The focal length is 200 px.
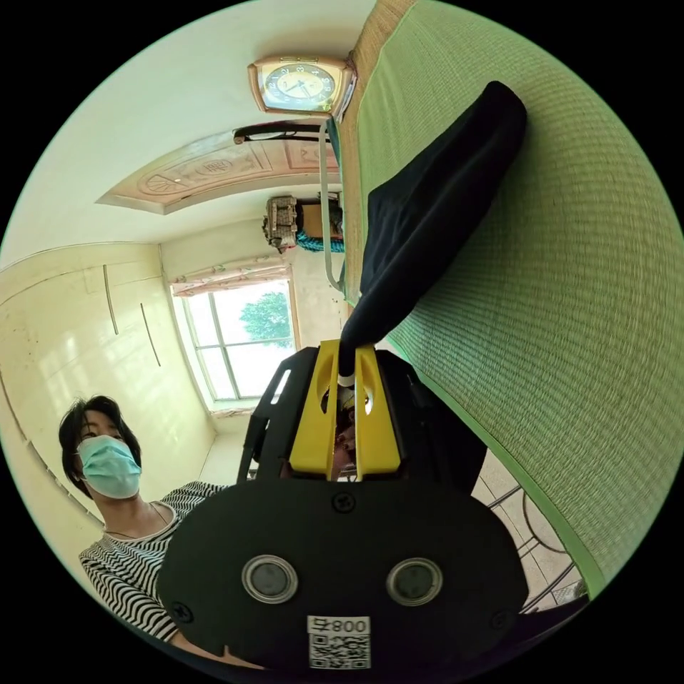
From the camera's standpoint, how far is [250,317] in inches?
123.13

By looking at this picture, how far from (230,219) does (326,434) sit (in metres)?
3.113

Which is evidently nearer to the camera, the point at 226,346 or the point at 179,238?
the point at 179,238

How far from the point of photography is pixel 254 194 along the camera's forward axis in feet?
5.205

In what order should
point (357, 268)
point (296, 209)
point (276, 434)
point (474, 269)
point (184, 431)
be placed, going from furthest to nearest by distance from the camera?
1. point (184, 431)
2. point (296, 209)
3. point (357, 268)
4. point (474, 269)
5. point (276, 434)

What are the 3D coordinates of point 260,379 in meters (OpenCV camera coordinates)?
(-1.565, 0.702, 3.638)

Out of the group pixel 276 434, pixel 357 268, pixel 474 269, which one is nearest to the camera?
pixel 276 434

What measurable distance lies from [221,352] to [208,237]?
1.977 metres

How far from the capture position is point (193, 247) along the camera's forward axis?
2.385 metres

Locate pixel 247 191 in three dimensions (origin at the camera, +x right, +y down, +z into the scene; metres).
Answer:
(-0.895, -1.418, 1.480)

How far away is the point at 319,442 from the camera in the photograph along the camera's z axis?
0.216ft

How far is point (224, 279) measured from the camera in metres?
2.654

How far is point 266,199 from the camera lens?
5.829ft

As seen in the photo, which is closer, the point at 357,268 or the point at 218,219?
the point at 357,268

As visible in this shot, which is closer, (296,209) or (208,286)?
(296,209)

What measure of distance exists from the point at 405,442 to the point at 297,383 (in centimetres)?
5.2

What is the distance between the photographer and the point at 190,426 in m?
2.827

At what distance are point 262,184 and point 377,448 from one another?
217.8 cm

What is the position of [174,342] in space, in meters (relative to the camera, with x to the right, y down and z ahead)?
(-2.871, -0.020, 2.748)

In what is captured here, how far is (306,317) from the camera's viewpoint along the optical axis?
3.139m

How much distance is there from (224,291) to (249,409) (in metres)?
2.188

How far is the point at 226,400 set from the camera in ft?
12.155

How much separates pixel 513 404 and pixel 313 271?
2.993 metres
